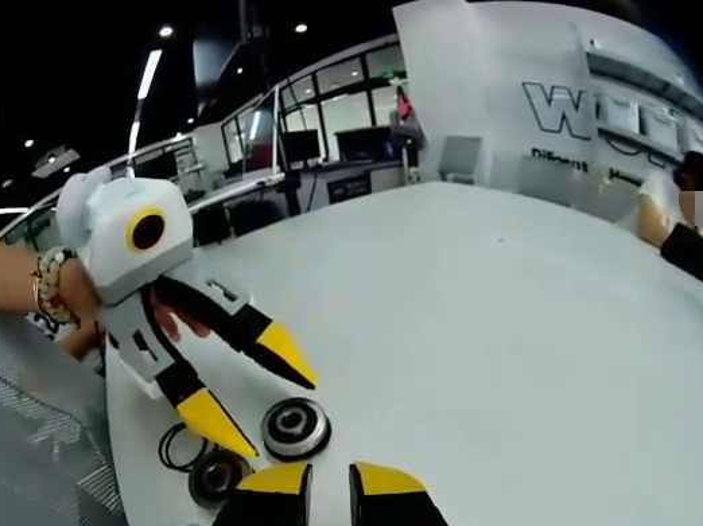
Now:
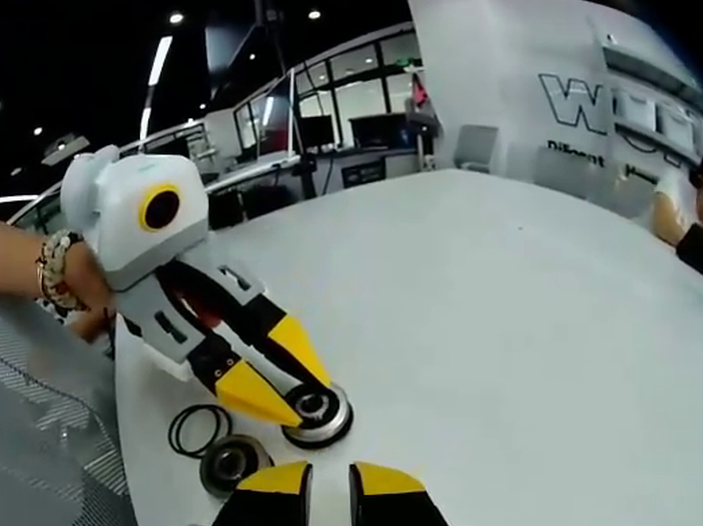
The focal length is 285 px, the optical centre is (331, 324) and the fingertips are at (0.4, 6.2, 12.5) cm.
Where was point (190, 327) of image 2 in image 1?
[162, 349]
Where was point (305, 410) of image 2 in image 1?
[284, 426]
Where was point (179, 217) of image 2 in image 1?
[164, 239]
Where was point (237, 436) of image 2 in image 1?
[223, 451]
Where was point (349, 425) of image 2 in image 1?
[327, 439]
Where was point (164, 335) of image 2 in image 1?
[139, 356]
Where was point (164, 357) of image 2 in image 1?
[138, 377]
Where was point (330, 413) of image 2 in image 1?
[309, 428]
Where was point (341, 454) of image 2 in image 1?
[325, 464]
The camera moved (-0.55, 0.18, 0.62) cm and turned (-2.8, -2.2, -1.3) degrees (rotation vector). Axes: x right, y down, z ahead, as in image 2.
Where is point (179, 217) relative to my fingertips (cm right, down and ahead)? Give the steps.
In image 1: (164, 239)
Lens distortion: too large to triangulate
Depth by eye ≈ 13.3 cm
Right of the camera ≈ -8.3 cm
Down from the camera ≈ -5.9 cm
Offset = (right, down, depth) − fingertips = (-8.3, -5.9, 13.3) − (0.4, 6.2, 12.5) = (-8.7, -12.1, 0.8) cm
Between the fingers? no
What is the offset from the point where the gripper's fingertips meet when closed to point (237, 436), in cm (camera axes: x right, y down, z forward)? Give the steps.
In image 1: (223, 451)
Lens distortion: too large to triangulate
Depth by eye ≈ 15.0 cm
Right of the camera ≈ -5.4 cm
Down from the camera ≈ 6.5 cm
Offset = (right, down, depth) − fingertips = (-5.4, 6.5, 15.0) − (0.4, 6.2, 12.5) = (-5.8, 0.3, 2.5) cm
Between the fingers? no
